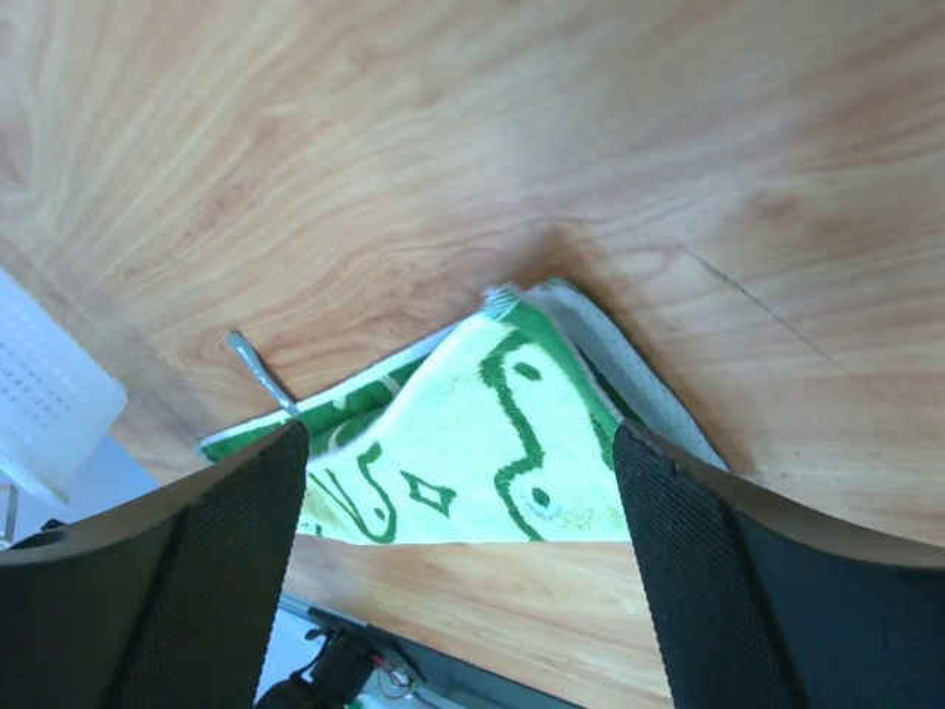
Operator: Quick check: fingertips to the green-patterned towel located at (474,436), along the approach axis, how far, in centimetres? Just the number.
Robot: 5.4
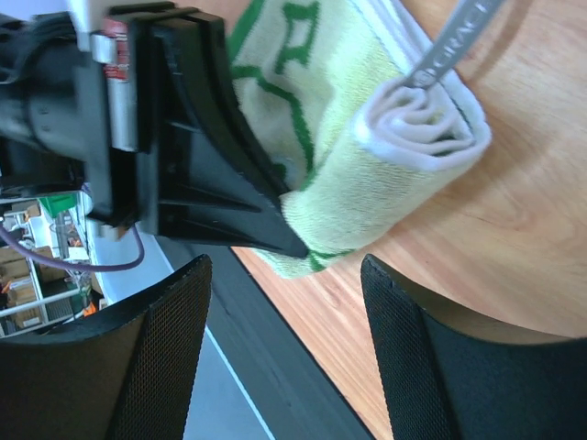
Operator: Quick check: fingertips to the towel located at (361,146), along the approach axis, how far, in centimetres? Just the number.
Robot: 1.0
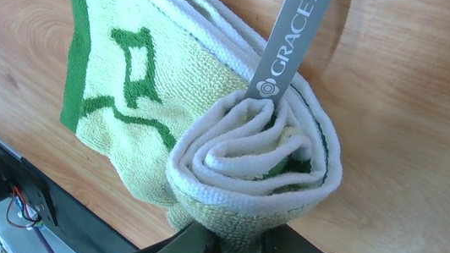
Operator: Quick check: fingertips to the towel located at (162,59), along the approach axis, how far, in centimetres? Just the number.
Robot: 4.6
